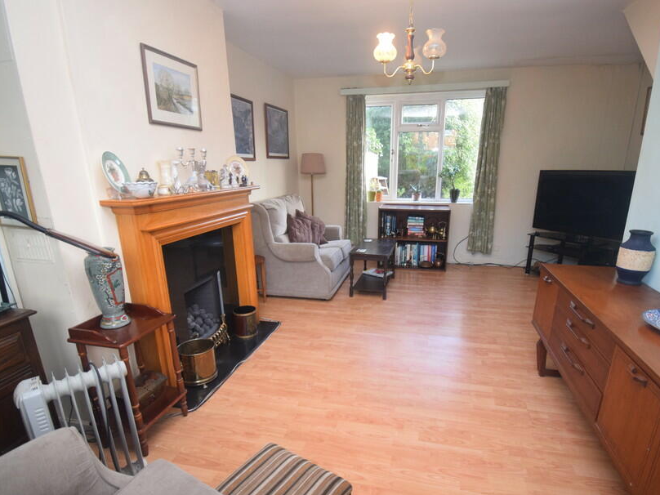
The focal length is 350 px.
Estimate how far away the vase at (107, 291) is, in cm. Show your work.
Edges: (102, 256), (112, 329)
Actual span ≈ 36.6 cm
Span in pixels = √((112 − 102)² + (329 − 256)²) = 74 px
Depth = focal length × actual span ÷ span in pixels = 350 × 36.6 ÷ 74 = 173.1 cm
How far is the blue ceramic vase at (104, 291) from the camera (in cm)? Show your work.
Edges: (101, 255), (114, 329)
Actual span ≈ 36.7 cm
Span in pixels = √((114 − 101)² + (329 − 255)²) = 75 px
Depth = focal length × actual span ÷ span in pixels = 350 × 36.7 ÷ 75 = 171.3 cm
